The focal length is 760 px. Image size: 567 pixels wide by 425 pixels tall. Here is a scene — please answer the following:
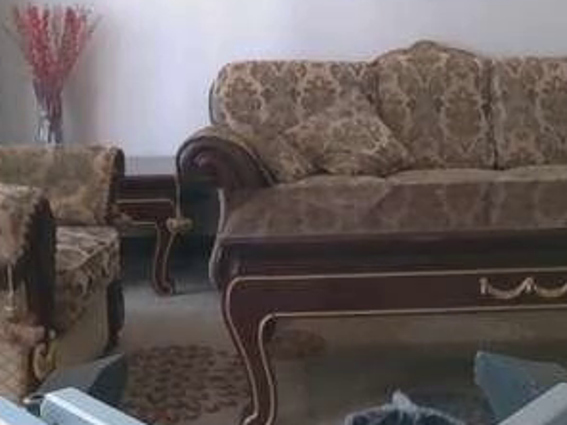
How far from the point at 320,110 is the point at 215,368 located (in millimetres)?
1534

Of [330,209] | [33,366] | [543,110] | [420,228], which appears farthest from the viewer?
[543,110]

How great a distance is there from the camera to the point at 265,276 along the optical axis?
1.796m

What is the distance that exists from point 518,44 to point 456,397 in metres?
2.304

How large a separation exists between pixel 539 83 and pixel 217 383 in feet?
7.190

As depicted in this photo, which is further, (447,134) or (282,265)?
(447,134)

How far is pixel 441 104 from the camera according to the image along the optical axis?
3.514 m

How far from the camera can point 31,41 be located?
3481mm

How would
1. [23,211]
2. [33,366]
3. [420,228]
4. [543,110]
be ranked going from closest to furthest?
[23,211]
[33,366]
[420,228]
[543,110]

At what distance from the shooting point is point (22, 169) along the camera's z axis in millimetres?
2346

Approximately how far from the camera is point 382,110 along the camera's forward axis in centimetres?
351.8

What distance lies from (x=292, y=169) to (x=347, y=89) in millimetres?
637

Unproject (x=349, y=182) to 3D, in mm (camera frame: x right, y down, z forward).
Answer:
(267, -121, 3076)

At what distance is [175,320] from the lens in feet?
9.172

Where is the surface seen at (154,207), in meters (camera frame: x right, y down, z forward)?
(-0.518, -0.019, 3.019)

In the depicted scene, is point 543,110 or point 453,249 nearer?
point 453,249

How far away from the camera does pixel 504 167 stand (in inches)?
138.18

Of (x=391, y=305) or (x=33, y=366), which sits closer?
(x=33, y=366)

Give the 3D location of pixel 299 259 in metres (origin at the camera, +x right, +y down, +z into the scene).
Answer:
(0.038, 0.110, 1.785)

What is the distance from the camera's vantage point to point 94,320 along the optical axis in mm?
2199

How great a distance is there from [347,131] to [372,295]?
1596 mm

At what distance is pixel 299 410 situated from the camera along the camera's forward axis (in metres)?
2.013

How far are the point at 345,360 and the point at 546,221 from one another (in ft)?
2.677
